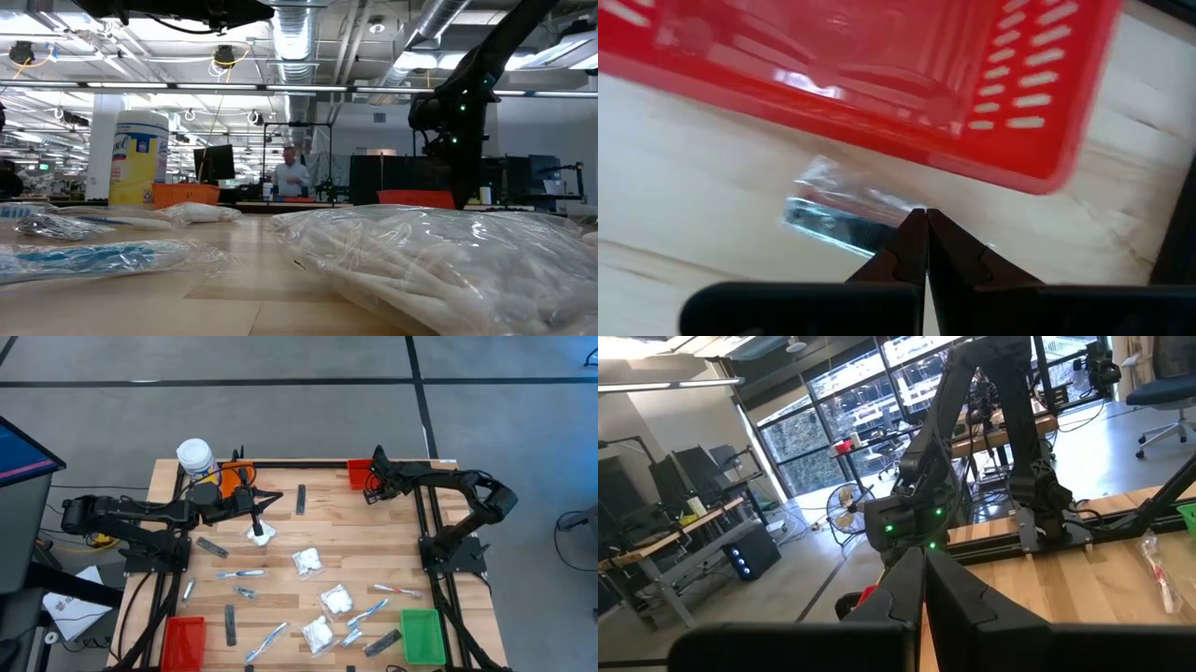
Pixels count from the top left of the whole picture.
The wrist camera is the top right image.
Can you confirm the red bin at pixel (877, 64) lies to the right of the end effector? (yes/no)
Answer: no
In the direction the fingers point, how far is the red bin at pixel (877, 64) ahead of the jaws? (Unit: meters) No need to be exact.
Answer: Roughly 0.03 meters.
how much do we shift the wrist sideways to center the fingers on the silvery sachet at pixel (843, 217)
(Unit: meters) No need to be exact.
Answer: About 0.03 meters left.
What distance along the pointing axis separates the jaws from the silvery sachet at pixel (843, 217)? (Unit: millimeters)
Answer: 15 millimeters along the approach axis.
